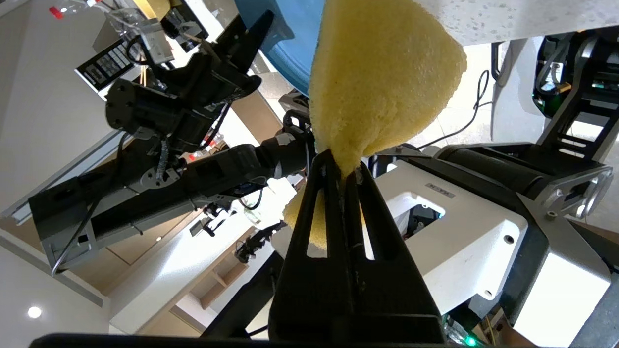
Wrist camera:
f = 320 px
Operator: Range to the spot at 490,103? Give it in centimetres. Format: JSON
Robot: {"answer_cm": 108.9}
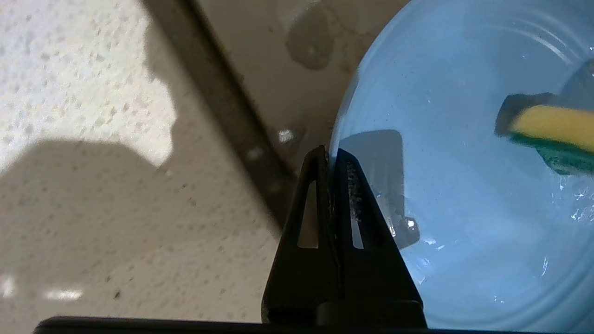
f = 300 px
Operator: Range to the spot at 183,242? Give it in centimetres. Format: JSON
Robot: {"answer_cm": 16.7}
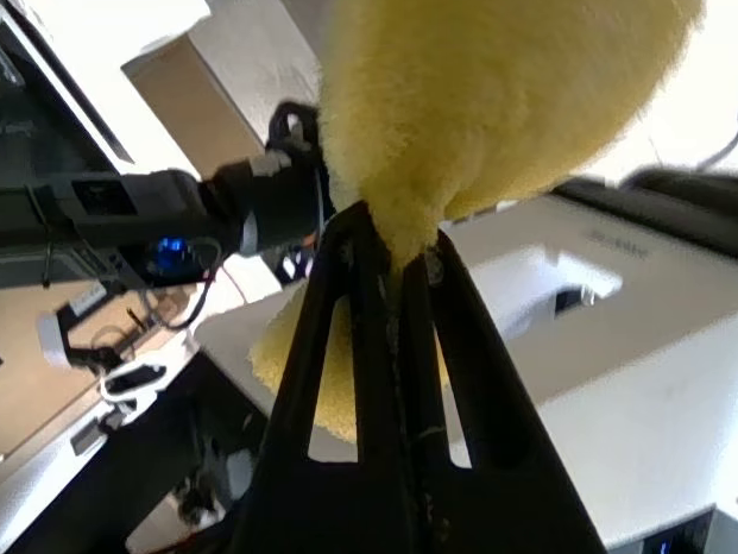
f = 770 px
Operator: Range to the spot at 508,226? Give it in centimetres. Format: JSON
Robot: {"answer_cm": 45.6}
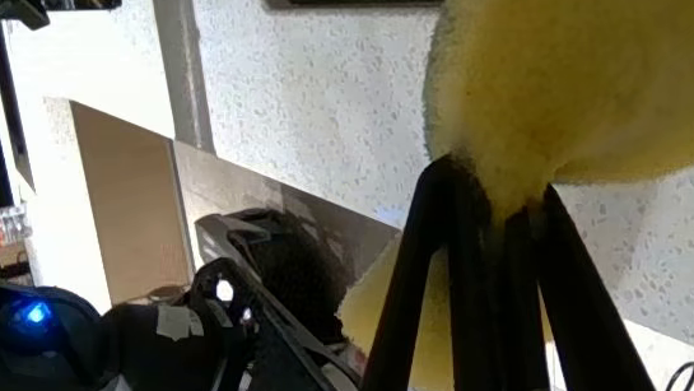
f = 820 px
Operator: Range to the spot at 119,324? Give it in centimetres. Format: JSON
Robot: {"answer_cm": 60.8}
